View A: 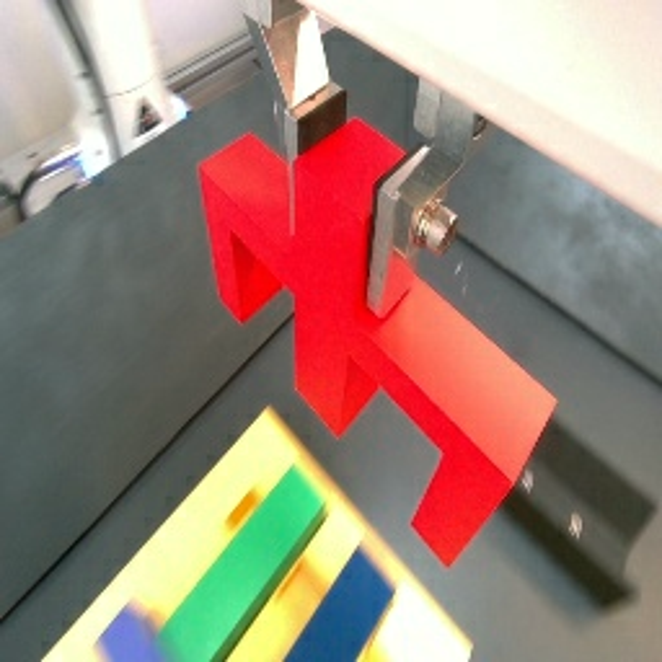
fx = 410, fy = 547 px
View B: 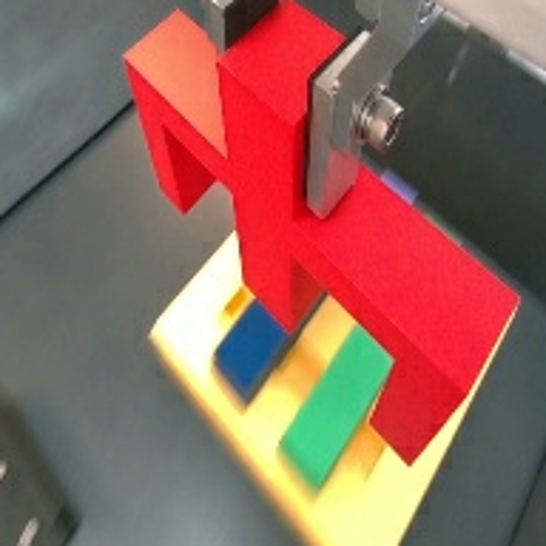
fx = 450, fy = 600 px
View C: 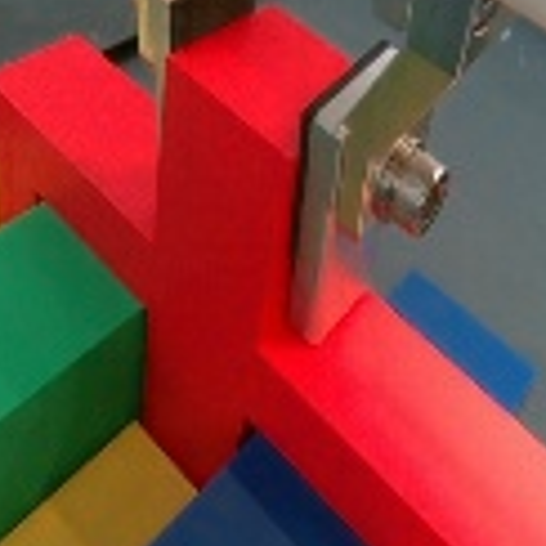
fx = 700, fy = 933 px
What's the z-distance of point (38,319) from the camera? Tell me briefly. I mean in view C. Estimated at 15.1 cm.
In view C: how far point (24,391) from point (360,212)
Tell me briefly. Roughly 7.2 cm.
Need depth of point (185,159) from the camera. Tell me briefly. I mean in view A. Approximately 43.6 cm.
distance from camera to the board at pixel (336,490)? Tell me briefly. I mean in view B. The board at pixel (336,490) sits about 33.8 cm away.
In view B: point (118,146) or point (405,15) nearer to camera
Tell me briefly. I'd say point (405,15).
